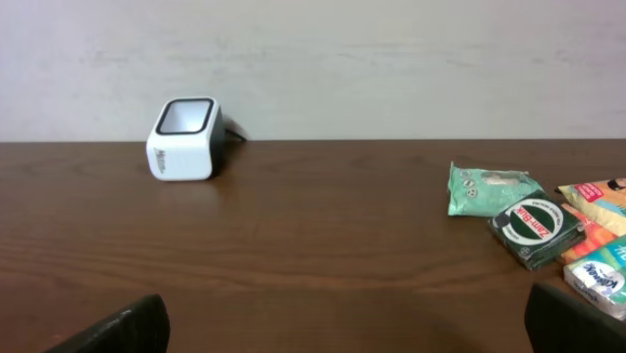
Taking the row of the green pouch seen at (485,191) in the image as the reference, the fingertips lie below it.
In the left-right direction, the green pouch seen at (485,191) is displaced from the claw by 169 millimeters right.
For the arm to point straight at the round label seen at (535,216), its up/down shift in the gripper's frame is 97 millimeters down.
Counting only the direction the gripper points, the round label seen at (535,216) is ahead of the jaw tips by 243 millimeters.
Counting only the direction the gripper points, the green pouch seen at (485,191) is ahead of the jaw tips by 303 millimeters.
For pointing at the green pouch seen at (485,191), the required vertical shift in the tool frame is down.
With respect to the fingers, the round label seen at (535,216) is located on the right.
